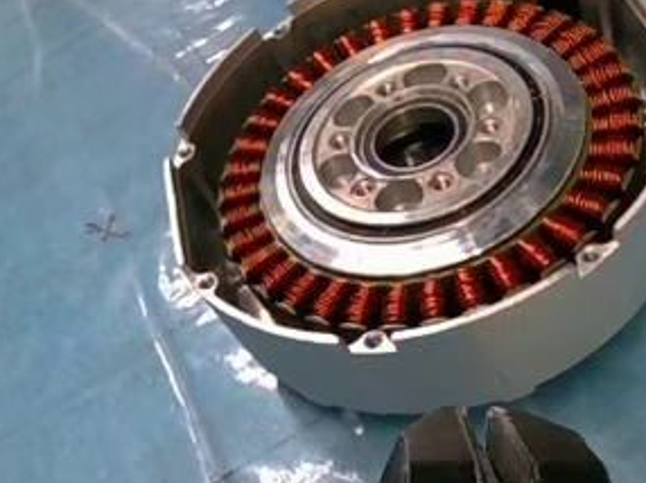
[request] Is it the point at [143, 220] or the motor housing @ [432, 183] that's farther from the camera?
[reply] The point at [143, 220] is further away.
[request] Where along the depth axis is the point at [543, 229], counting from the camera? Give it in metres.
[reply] Its depth is about 0.141 metres.
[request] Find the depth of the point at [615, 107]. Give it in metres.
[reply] Maybe 0.151 metres.
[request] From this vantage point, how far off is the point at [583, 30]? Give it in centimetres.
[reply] 16.5 centimetres.
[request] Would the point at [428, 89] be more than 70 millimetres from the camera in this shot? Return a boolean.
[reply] True
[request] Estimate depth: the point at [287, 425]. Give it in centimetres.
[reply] The point at [287, 425] sits about 16.9 centimetres away.
